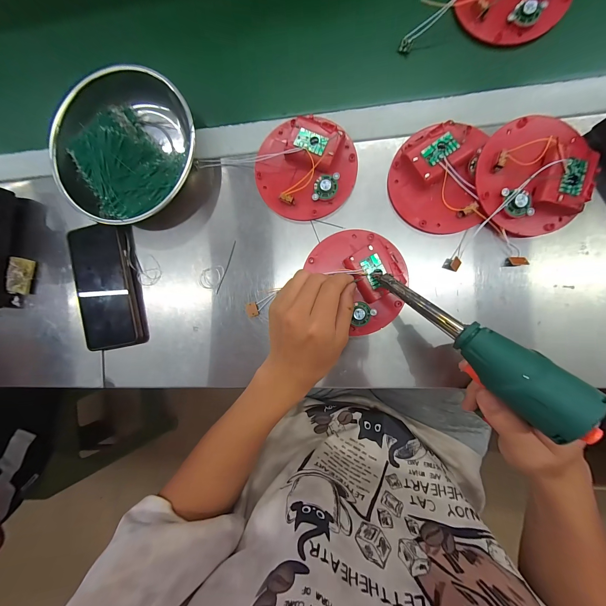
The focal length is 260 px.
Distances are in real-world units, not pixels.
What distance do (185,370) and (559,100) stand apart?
3.129 feet

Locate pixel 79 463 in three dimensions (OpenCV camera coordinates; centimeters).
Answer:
(-72.0, 51.7, 82.5)

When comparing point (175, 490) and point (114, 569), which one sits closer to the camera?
point (114, 569)

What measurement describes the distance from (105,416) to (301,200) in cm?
148.1

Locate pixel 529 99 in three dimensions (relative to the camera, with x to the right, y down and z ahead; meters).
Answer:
(0.546, -0.492, 0.618)

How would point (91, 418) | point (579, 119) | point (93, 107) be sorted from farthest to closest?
1. point (91, 418)
2. point (93, 107)
3. point (579, 119)

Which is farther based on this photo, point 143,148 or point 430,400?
point 430,400

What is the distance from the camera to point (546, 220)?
0.277 metres

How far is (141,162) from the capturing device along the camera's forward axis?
324 mm

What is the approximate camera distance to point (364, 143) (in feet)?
1.013

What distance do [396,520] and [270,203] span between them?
0.384 m

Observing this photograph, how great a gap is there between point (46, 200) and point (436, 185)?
22.36 inches

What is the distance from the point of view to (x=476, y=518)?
0.938 ft

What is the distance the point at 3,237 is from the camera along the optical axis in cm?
35.6

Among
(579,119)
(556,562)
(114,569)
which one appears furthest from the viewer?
(579,119)

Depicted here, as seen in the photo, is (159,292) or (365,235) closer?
(365,235)

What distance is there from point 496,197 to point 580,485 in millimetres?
281

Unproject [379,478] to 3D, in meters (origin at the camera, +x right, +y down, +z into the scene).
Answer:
(0.095, 0.219, 0.320)

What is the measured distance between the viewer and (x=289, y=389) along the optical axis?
0.269 metres

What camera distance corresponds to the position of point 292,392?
272mm

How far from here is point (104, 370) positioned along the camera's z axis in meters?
0.350

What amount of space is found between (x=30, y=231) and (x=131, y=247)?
17.9 centimetres

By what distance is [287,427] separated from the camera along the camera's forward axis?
0.394 meters
